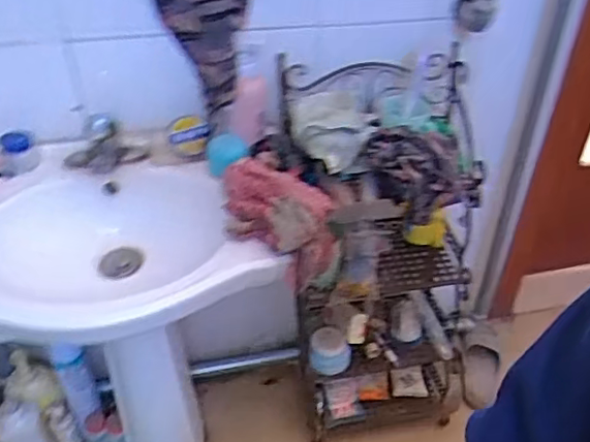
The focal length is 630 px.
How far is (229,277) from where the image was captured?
0.873 metres

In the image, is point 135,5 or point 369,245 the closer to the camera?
point 135,5

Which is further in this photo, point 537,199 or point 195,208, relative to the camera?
point 537,199

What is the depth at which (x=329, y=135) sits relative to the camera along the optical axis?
3.328 ft

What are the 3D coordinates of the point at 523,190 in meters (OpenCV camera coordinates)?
(0.565, -0.075, 1.529)

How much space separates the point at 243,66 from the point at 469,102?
468 millimetres

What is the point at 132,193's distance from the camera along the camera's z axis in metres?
1.054

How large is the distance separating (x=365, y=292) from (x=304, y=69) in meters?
0.419

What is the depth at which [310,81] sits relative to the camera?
1.076m

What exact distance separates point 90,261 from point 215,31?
41.5 cm

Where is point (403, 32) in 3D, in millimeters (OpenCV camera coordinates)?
(214, -371, 1233)

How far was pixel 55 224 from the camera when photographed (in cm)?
102.6

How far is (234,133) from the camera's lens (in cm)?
108.4

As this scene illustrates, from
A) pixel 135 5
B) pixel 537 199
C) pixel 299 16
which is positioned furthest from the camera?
pixel 537 199

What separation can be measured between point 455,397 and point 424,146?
75.2 cm

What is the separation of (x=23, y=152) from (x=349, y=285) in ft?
1.937

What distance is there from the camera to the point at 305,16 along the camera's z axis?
5.339ft

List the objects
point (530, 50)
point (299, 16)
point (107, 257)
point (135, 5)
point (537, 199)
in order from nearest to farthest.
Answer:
1. point (135, 5)
2. point (107, 257)
3. point (530, 50)
4. point (299, 16)
5. point (537, 199)

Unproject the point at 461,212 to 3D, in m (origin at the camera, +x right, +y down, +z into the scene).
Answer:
(0.307, -0.016, 1.146)

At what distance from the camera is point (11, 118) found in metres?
1.061

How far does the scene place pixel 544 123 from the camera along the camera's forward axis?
1.416 meters

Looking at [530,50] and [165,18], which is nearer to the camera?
[165,18]

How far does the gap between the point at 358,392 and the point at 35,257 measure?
784mm
